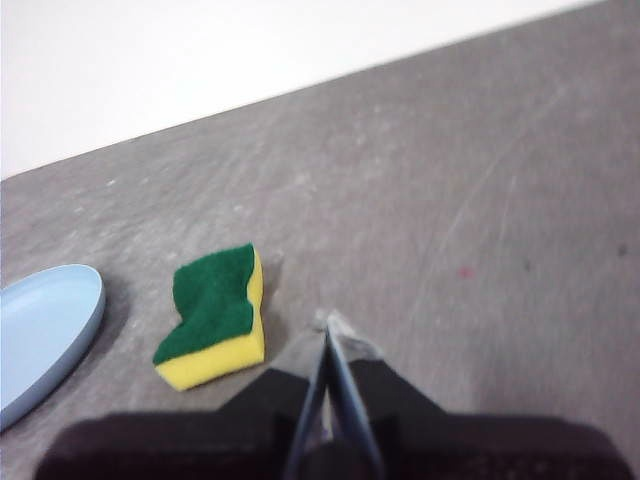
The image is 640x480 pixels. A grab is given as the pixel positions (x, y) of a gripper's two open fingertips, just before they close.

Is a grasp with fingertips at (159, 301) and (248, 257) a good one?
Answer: No

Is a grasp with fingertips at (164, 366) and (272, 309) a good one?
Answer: Yes

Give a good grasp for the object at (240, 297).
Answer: [[169, 323], [276, 293]]

